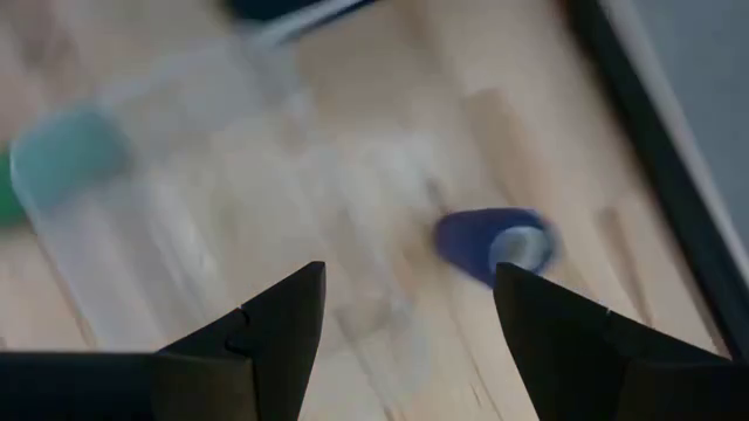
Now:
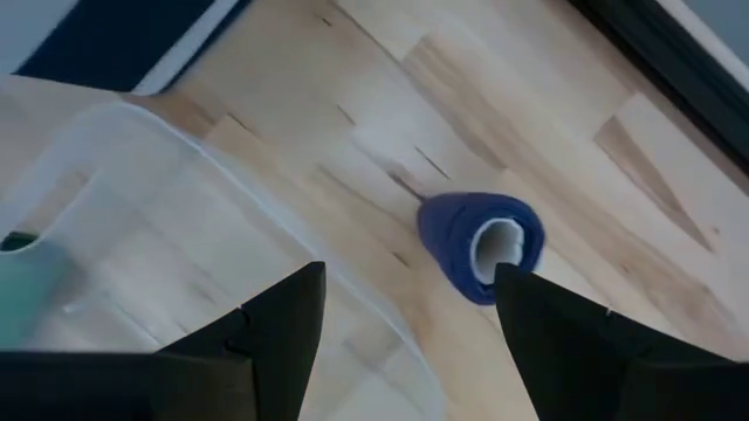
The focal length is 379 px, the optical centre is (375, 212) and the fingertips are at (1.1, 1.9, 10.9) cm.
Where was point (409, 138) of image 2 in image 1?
[451, 161]
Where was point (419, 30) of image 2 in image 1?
[493, 82]
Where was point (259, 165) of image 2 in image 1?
[324, 134]
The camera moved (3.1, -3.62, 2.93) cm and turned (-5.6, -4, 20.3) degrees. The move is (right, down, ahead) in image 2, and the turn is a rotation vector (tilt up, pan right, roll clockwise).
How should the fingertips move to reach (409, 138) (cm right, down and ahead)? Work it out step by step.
Match in image 1: (451, 161)
Lens distortion: small
Corrected for the turn = (451, 161) rotated by (5.6, 4, -20.3) degrees = (450, 93)
Parallax in y = 93 − 138 = -45 px
Pixels from centre = 93 − 212 = -119 px
Depth = (focal length × move down − pixels from centre × move ahead) / parallax = (379 × (-3.62) − (-119) × 2.93) / (-45) = (-1371.98 − (-348.67)) / (-45) = -1023.31 / (-45) = 22.7 cm
Right of the camera = (x − centre x) × depth / focal length = (409 − 375) × 22.7 / 379 = 2.0 cm
Down from the camera = (y − centre y) × depth / focal length = (138 − 212) × 22.7 / 379 = -4.4 cm
Offset = (right, down, depth) − fingertips = (2.0, -4.4, 22.7) − (1.1, 1.9, 10.9) = (0.9, -6.3, 11.8) cm
Would closing now pinch that exact spot? no
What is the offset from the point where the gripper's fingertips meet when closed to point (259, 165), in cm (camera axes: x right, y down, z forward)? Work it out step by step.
Match in image 1: (324, 134)
Lens distortion: small
Corrected for the turn = (324, 134) rotated by (5.6, 4, -20.3) degrees = (319, 115)
Parallax in x = 319 − 259 = 60 px
Pixels from centre = 319 − 375 = -56 px
Depth = (focal length × move right − pixels from centre × move ahead) / parallax = (379 × 3.1 − (-56) × 2.93) / 60 = (1174.9 − (-164.08)) / 60 = 1338.98 / 60 = 22.3 cm
Right of the camera = (x − centre x) × depth / focal length = (259 − 375) × 22.3 / 379 = -6.8 cm
Down from the camera = (y − centre y) × depth / focal length = (165 − 212) × 22.3 / 379 = -2.8 cm
Offset = (right, down, depth) − fingertips = (-6.8, -2.8, 22.3) − (1.1, 1.9, 10.9) = (-7.9, -4.7, 11.4) cm
Would closing now pinch that exact spot? no
